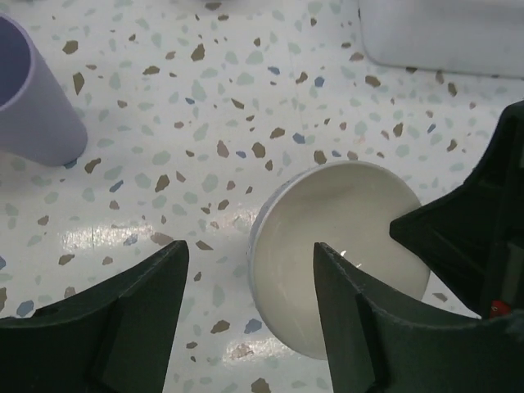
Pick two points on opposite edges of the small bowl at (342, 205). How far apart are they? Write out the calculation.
Physical size: about 11.7 cm
Edge pixels: (255, 302), (418, 199)
Size in pixels = sqrt((418 - 255)^2 + (302 - 199)^2) = 193 px
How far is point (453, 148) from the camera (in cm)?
39.7
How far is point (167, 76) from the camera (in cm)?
36.2
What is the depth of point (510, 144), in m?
0.123
